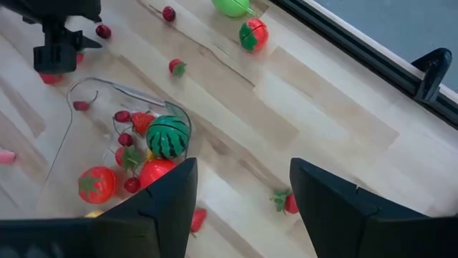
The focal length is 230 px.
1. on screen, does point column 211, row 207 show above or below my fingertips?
In the image, point column 211, row 207 is below the fingertips.
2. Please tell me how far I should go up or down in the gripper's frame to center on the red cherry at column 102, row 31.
Target offset 7.1 cm up.
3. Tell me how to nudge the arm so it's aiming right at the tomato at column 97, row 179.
You'd go 19.4 cm to the left and 12.7 cm down.
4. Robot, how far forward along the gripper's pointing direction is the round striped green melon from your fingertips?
19.3 cm more.
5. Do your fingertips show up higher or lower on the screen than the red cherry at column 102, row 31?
The fingertips are lower in the 2D image.
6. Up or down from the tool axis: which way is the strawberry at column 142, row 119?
To aim directly at the strawberry at column 142, row 119, the end effector must shift, in its own frame, down.
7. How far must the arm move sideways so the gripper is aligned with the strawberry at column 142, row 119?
Roughly 14.2 cm to the left.
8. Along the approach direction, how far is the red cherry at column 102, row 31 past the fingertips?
33.3 cm or so.
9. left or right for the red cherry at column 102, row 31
Left for the red cherry at column 102, row 31.
